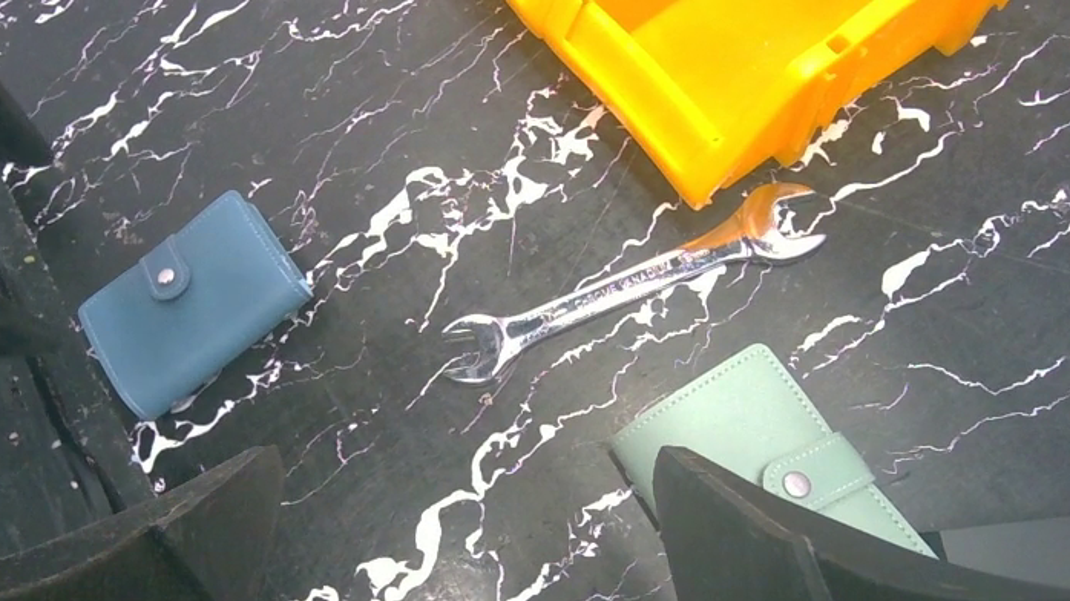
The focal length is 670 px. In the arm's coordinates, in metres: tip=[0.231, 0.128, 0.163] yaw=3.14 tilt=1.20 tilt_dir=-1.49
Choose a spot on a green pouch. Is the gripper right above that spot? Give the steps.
Green pouch: pixel (742, 414)
Going straight down, the gripper lands at: (524, 519)
Gap right in the image ≈ 0.089 m
Gap up in the image ≈ 0.033 m
Image right, in the arm's axes = (cos(yaw), sin(yaw)) = (cos(3.14), sin(3.14)) = (-1.000, 0.002)
Image up, in the arm's axes = (-sin(yaw), cos(yaw)) = (-0.002, -1.000)
Move = gap right * image right + gap up * image up = 0.089 * (-1.000, 0.002) + 0.033 * (-0.002, -1.000) = (-0.089, -0.033) m
Goal = tip + move = (0.231, 0.128) + (-0.089, -0.033) = (0.142, 0.095) m
Distance to move = sqrt((-0.089)^2 + (-0.033)^2) = 0.095 m
Lined up (within 0.02 m)? 0.095 >= 0.02, so no
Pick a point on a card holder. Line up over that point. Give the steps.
Card holder: pixel (200, 299)
Going straight down, the gripper lands at: (524, 519)
Gap right in the image ≈ -0.154 m
Gap up in the image ≈ 0.110 m
Image right, in the arm's axes = (cos(yaw), sin(yaw)) = (cos(3.14), sin(3.14)) = (-1.000, 0.002)
Image up, in the arm's axes = (-sin(yaw), cos(yaw)) = (-0.002, -1.000)
Move = gap right * image right + gap up * image up = -0.154 * (-1.000, 0.002) + 0.110 * (-0.002, -1.000) = (0.154, -0.110) m
Goal = tip + move = (0.231, 0.128) + (0.154, -0.110) = (0.385, 0.018) m
Distance to move = sqrt(0.154^2 + (-0.110)^2) = 0.189 m
Lined up already (within 0.02 m)? 0.189 >= 0.02, so no
